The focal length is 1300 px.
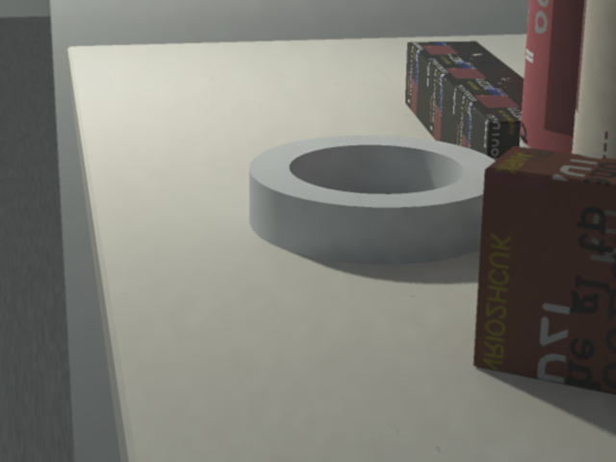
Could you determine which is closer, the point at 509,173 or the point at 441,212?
the point at 509,173

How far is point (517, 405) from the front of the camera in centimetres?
40.2

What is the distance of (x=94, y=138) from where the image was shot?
0.70 metres

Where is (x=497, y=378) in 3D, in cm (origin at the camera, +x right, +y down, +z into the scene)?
(6.1, 4.8, 42.1)

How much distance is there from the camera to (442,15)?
106.7 centimetres

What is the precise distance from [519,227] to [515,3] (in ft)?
2.31

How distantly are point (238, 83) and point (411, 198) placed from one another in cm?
32.7

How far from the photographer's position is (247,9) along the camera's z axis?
3.388 feet

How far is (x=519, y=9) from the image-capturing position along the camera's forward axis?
1.08 meters

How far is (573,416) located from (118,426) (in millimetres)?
146

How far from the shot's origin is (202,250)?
53.2 centimetres

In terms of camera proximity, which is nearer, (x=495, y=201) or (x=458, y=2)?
(x=495, y=201)

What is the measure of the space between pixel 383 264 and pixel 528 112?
89 millimetres

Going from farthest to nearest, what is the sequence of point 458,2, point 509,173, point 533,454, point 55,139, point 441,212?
point 55,139 > point 458,2 > point 441,212 > point 509,173 > point 533,454

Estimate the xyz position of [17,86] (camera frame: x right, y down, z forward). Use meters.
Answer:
(-0.849, -0.424, 3.797)

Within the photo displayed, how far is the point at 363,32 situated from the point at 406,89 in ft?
0.97

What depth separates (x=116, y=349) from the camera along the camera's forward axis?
440mm

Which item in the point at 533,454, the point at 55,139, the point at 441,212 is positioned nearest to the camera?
the point at 533,454

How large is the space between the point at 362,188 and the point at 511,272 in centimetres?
20.0

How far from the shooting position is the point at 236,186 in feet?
2.02

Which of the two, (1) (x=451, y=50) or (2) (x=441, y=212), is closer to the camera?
(2) (x=441, y=212)

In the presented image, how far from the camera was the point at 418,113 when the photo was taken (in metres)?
0.74

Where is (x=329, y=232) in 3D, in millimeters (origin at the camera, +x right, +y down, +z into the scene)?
(9, 1, 519)
